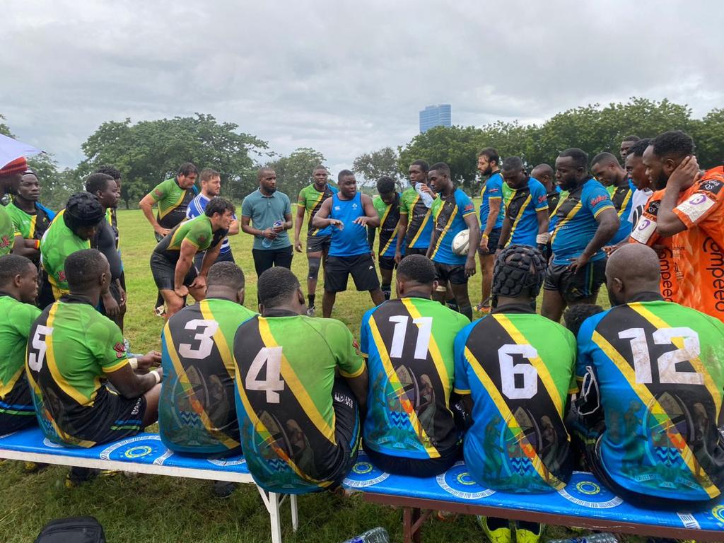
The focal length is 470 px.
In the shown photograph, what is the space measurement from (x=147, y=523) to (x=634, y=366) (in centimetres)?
299

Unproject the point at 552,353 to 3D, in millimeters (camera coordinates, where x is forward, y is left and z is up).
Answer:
(2350, -950, -411)

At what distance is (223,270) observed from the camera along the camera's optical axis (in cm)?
310

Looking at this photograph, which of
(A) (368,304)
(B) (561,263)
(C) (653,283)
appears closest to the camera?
(C) (653,283)

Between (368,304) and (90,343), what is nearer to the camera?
(90,343)

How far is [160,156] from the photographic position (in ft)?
178

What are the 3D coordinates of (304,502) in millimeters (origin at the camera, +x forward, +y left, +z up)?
(3184, 389, -1559)

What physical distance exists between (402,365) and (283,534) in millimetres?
1339

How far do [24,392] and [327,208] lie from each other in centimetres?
448

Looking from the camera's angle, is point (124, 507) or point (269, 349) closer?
point (269, 349)

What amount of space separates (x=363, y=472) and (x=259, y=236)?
17.2 feet

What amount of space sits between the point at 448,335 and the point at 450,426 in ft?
1.64

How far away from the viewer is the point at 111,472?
3.59 metres

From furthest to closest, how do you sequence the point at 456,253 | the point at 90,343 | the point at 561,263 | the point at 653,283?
1. the point at 456,253
2. the point at 561,263
3. the point at 90,343
4. the point at 653,283

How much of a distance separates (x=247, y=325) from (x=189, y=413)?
2.46 ft

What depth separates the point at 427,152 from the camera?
5347 cm

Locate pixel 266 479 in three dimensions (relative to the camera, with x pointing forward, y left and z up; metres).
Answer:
(2.54, 0.52, -1.12)

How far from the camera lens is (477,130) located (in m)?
54.6

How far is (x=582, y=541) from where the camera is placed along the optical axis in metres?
2.47

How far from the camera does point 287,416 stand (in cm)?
242

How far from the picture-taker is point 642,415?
2176 millimetres

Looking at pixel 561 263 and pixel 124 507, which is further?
pixel 561 263

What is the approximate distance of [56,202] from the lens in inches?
1946
